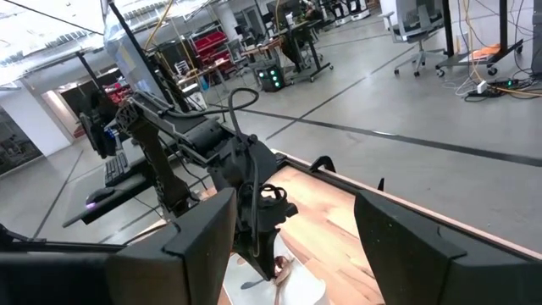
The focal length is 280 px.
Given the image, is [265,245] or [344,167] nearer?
[265,245]

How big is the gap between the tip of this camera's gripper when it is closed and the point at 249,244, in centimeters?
33.8

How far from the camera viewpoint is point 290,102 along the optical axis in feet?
14.52

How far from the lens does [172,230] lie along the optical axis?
69mm

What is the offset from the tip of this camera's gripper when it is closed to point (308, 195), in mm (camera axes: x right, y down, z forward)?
(93, 97, 653)

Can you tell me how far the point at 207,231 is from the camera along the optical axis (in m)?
0.07

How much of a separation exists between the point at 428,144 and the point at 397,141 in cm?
24.8

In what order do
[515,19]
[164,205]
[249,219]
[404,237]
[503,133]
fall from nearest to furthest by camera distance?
[404,237], [249,219], [164,205], [503,133], [515,19]

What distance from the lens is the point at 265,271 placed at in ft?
1.45

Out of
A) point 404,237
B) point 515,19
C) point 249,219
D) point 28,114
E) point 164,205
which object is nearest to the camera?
point 404,237

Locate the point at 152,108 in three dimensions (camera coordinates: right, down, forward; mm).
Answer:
(-225, -84, 518)

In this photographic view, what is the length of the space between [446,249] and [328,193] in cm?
68.9

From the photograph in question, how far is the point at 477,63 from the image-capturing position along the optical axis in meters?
2.84

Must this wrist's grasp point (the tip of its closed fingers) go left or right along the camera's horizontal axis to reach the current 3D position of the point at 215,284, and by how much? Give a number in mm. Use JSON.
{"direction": "left", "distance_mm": 27}

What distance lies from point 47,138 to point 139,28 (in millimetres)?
2974

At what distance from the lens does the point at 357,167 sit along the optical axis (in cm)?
230.5

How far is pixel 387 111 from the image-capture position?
9.738 feet

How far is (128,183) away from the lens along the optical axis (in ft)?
3.96

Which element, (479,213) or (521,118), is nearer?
(479,213)

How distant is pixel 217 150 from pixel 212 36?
5.80 meters

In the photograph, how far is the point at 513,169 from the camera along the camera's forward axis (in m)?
1.69

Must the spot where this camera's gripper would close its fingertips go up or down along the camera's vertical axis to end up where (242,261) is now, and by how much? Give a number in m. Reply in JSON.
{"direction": "down", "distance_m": 0.202}

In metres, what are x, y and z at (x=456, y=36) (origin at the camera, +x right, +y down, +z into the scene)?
(2.204, -1.389, 3.254)

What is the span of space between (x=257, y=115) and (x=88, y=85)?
3483mm

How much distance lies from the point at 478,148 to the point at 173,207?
2.13 metres

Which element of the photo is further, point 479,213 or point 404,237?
point 479,213

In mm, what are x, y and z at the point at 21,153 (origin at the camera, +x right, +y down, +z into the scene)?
(-4952, 7, 5415)
